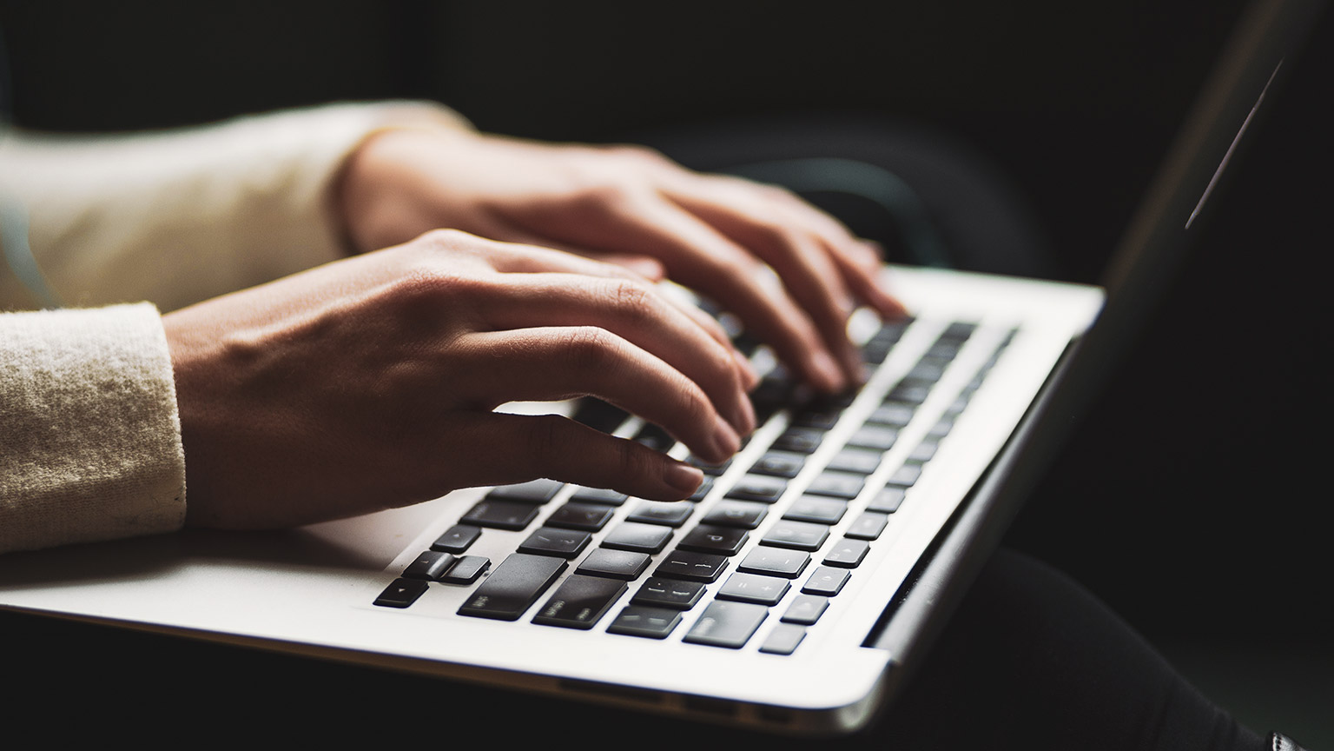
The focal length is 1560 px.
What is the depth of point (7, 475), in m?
0.439
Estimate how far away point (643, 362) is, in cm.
45.5
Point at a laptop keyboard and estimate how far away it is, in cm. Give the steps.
Pixel: (716, 528)
Opposite edges: (375, 603), (1010, 335)
Size in the image = √((1010 - 375)² + (603 - 335)²) = 689 px
Actual size ≈ 20.0 cm
Distance from the camera = focal length × actual size / size in the image = 1560 × 20.0 / 689 = 45.3 cm
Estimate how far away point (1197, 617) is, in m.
0.626
